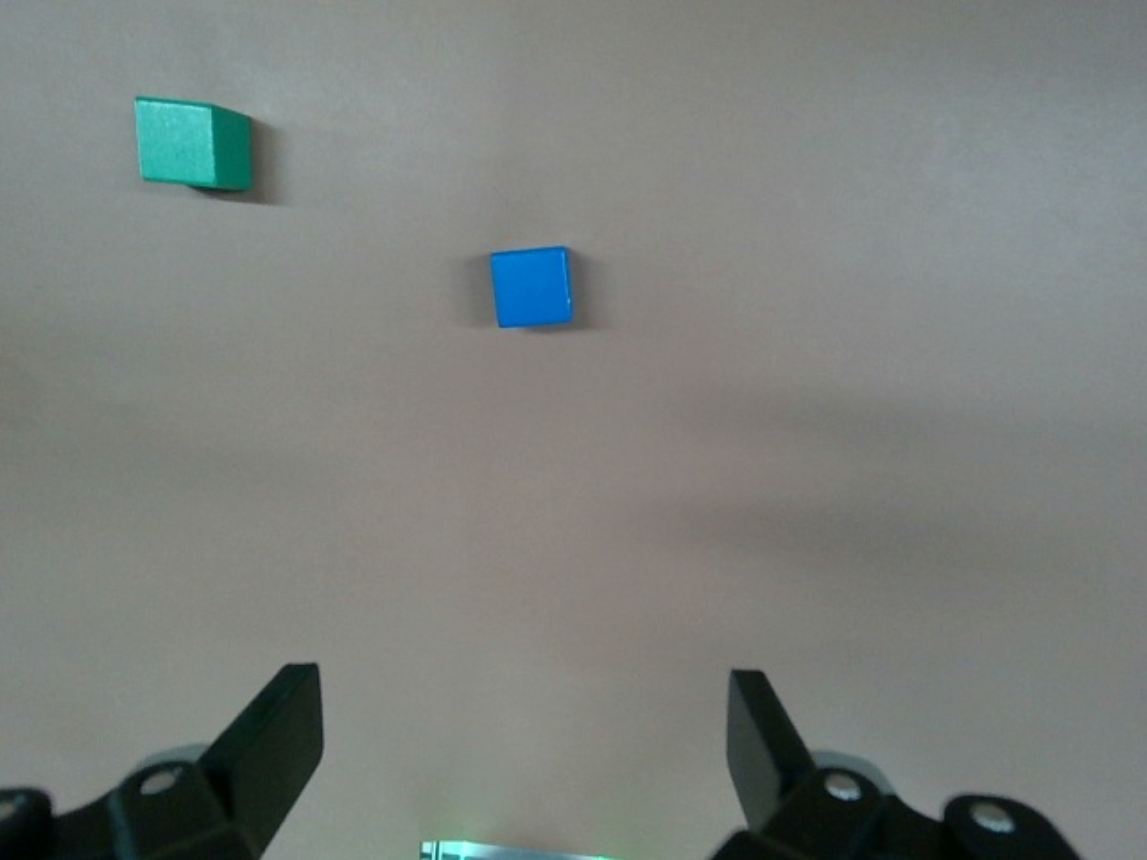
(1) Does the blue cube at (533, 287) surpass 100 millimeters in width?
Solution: No.
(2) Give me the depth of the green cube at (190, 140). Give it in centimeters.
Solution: About 43.1 centimeters from the camera.
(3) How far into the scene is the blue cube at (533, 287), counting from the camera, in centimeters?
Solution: 45.9 centimeters or so.
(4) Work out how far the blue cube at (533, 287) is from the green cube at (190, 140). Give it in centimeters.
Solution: Somewhere around 23.2 centimeters.
